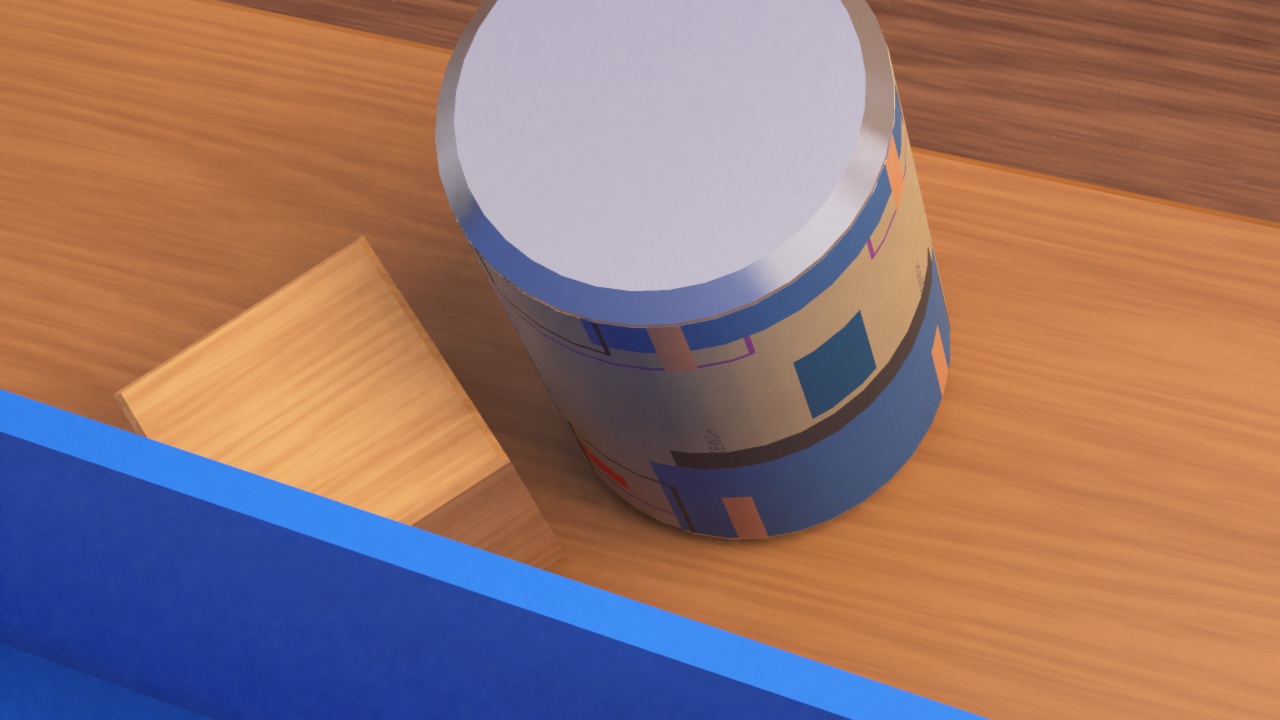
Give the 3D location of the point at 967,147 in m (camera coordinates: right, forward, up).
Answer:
(0.159, 1.627, 0.103)

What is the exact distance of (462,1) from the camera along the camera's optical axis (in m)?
1.707

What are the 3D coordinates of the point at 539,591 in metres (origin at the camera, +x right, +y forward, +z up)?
(-0.013, 0.437, -0.030)

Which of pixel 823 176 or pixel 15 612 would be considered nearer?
pixel 823 176

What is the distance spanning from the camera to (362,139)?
66.2 cm

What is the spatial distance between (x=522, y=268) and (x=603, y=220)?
1.5 centimetres

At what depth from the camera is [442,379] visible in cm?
58.1

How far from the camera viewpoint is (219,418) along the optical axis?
58.6cm

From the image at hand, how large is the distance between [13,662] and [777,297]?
0.189 metres

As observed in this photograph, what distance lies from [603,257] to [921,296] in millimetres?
77

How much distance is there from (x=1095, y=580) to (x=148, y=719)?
176mm

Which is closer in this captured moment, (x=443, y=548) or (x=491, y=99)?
(x=443, y=548)

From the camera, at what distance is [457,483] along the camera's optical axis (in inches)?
22.59

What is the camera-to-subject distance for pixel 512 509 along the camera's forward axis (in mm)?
591

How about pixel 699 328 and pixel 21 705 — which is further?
pixel 21 705

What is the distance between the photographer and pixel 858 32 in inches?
20.80

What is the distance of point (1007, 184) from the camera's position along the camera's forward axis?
63.4 centimetres

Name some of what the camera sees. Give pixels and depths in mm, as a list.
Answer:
- can [705,245]: 518 mm
